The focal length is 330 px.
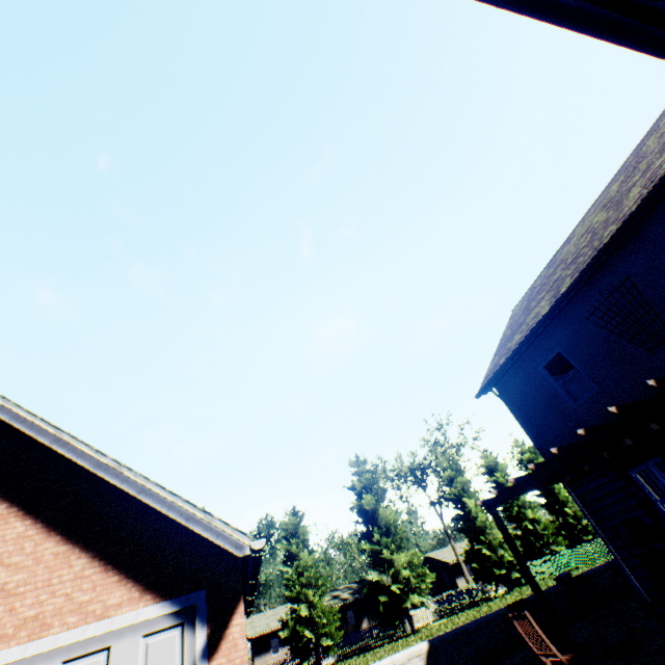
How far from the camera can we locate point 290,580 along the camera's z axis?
2586 centimetres

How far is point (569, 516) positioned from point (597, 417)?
34271 millimetres

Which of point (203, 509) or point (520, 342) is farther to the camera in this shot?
point (520, 342)

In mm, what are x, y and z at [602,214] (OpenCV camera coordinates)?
(8863, -3877, 10930)

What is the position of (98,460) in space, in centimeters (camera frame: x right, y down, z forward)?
(-451, 247, 640)

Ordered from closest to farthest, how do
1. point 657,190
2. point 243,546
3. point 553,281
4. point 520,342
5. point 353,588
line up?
point 243,546
point 657,190
point 520,342
point 553,281
point 353,588

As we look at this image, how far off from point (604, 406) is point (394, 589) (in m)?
23.3

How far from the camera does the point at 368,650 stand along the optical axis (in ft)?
81.9

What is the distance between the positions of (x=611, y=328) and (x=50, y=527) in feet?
43.7

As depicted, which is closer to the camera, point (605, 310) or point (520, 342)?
point (605, 310)

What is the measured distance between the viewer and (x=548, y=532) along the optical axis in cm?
3164

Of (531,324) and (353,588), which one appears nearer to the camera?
(531,324)

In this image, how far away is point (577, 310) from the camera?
31.7ft

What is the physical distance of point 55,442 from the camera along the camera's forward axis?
21.3ft

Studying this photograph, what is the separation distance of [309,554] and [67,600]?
85.6 ft

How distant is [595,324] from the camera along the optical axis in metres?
9.22

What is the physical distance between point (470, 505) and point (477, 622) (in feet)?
81.9

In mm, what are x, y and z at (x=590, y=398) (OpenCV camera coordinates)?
(7365, 1882, 9484)

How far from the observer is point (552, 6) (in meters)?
4.34

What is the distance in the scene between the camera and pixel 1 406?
22.2 feet

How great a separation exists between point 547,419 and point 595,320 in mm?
3550

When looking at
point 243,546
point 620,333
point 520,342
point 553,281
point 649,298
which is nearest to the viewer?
point 243,546

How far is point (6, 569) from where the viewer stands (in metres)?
5.48
